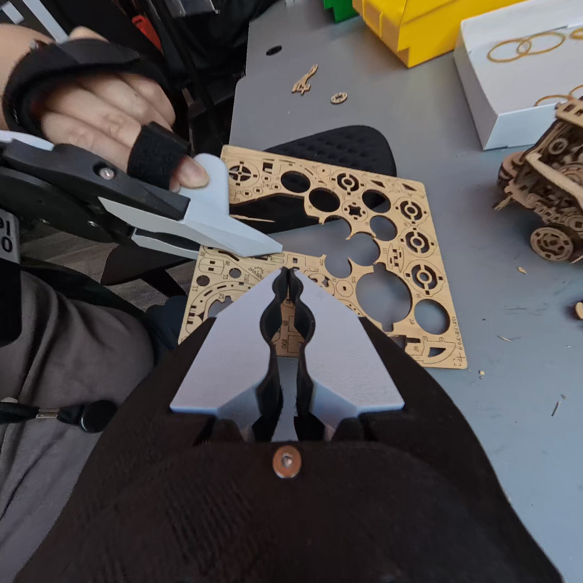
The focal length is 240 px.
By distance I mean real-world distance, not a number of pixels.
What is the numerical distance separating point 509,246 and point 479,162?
0.323ft

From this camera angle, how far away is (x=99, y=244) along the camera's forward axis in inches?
65.11

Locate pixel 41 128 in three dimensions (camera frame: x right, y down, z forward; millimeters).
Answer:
(-127, -83, 125)

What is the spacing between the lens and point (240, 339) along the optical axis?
0.09m

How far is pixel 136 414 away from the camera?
6.3cm

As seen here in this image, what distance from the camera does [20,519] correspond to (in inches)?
8.42

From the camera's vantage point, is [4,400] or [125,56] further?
[4,400]

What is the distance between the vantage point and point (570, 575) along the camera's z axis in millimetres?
114

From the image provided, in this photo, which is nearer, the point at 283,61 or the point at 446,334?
the point at 446,334

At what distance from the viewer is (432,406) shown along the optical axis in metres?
0.06

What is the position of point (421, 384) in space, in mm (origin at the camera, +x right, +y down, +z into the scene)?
(37, 27, 70)

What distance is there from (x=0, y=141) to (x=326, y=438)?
23.2cm

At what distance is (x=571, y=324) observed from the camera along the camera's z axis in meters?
0.16

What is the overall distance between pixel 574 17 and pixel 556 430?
0.43 metres

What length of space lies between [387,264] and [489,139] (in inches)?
6.67

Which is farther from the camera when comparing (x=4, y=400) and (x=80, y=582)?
(x=4, y=400)

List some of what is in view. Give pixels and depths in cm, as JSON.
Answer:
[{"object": "partly built wooden model", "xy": [545, 195], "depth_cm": 16.3}, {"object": "grey table", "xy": [522, 440], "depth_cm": 13.9}, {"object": "yellow bin", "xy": [441, 28], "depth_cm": 29.4}]

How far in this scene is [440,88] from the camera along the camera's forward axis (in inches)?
11.66
